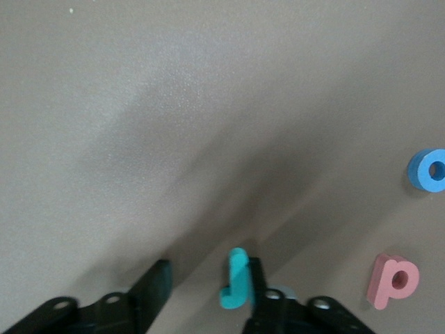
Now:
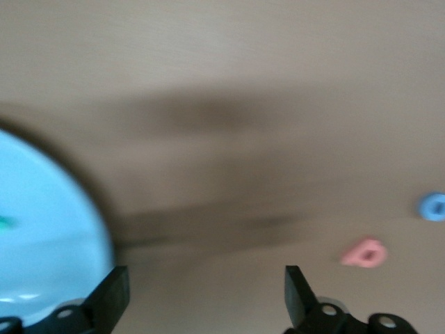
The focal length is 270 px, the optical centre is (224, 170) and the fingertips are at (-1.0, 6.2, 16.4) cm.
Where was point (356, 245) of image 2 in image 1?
[377, 274]
